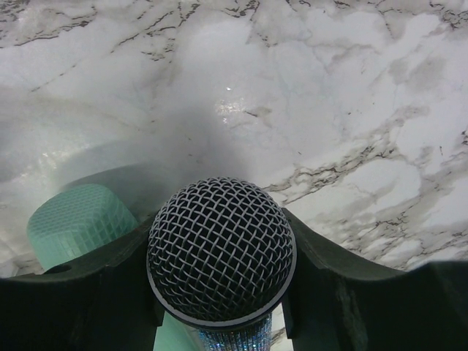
How distant is the glitter microphone from the gripper fingertips? [inches] Just the number. 2.2
